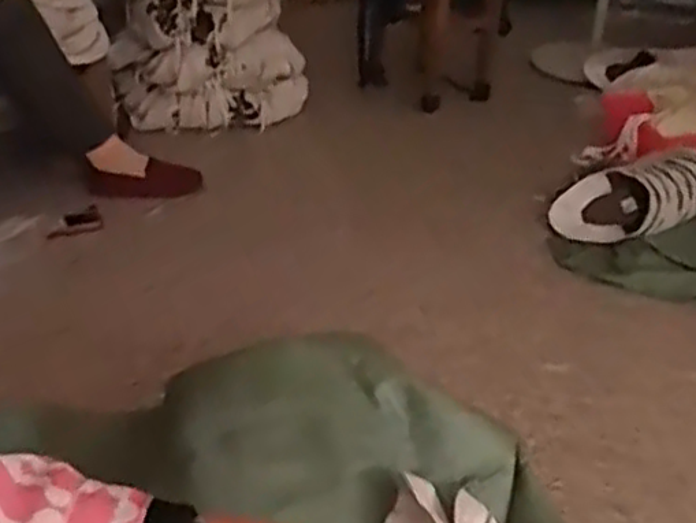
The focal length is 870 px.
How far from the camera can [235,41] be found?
1939 millimetres

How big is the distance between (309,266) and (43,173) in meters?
0.540

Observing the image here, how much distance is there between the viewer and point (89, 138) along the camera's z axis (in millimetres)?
1740

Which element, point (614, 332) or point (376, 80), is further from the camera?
point (376, 80)

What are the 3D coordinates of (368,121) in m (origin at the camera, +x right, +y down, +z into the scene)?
(0.050, -0.343, 2.135)

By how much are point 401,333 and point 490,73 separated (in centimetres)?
109.2

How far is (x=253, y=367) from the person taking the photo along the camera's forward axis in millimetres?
961

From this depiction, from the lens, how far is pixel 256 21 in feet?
6.376

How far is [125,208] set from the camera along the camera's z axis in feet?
5.542

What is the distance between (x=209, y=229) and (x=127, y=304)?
245 mm

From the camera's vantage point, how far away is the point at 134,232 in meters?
1.660

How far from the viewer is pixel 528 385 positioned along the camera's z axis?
1380 millimetres

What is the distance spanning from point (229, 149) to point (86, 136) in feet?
1.214

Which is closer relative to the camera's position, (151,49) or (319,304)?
(319,304)

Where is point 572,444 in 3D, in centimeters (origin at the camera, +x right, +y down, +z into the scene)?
(32.2, 26.2, 125.9)

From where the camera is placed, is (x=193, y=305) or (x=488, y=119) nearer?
(x=193, y=305)

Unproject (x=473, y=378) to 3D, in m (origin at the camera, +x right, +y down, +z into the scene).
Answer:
(0.197, 0.183, 1.371)

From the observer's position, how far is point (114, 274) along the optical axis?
5.222ft

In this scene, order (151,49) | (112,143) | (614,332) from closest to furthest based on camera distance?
(614,332) → (112,143) → (151,49)

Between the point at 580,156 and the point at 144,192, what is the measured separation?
102.1 cm

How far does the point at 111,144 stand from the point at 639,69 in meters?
1.393

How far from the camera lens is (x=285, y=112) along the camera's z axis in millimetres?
2075

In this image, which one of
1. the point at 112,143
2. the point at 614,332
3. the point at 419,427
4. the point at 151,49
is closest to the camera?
the point at 419,427
